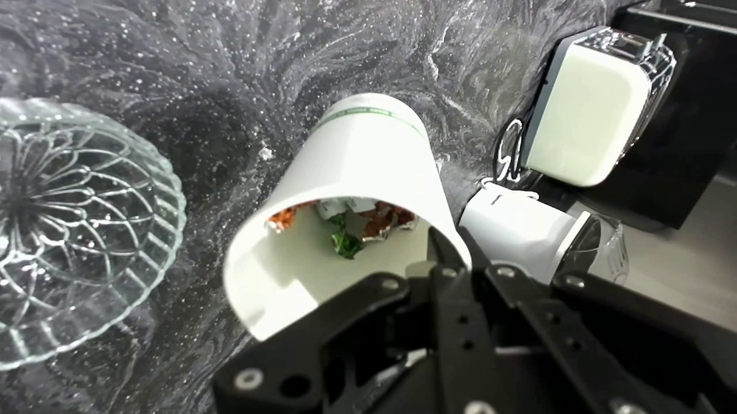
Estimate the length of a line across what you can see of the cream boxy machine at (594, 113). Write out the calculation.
Physical size ≈ 31.9 cm
Opposite edges: (567, 182), (626, 33)
Size in pixels = √((626 - 567)² + (182 - 33)²) = 160 px
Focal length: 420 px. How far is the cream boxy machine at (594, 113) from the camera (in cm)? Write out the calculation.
Depth = focal length · physical size / size in pixels = 420 · 31.9 / 160 = 83.7 cm
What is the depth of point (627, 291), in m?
0.12
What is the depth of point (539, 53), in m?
0.73
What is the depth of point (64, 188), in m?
0.23
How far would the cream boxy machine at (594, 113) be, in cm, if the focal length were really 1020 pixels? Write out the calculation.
Depth = focal length · physical size / size in pixels = 1020 · 31.9 / 160 = 203.4 cm
